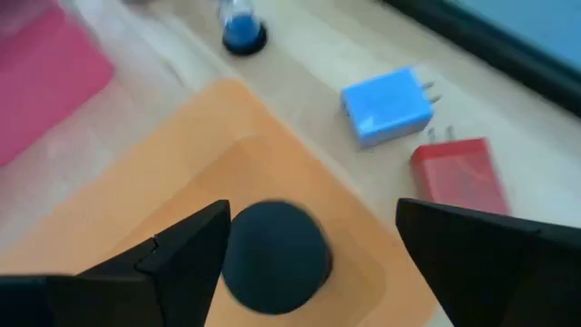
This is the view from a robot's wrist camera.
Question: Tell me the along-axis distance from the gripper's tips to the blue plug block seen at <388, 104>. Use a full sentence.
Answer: Along where the gripper points, the separation between its tips and the blue plug block seen at <388, 104> is 12.3 cm.

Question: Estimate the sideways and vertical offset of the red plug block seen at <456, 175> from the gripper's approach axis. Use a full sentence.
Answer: The sideways and vertical offset from the gripper's axis to the red plug block seen at <456, 175> is 10.0 cm right and 2.0 cm down.

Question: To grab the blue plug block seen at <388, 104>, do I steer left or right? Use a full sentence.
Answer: Relative to the gripper, the blue plug block seen at <388, 104> is on the right.

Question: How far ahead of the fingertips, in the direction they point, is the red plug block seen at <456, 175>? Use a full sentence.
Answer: Depth-wise, along the approach, the red plug block seen at <456, 175> lies in front of the fingers by 8.2 cm.

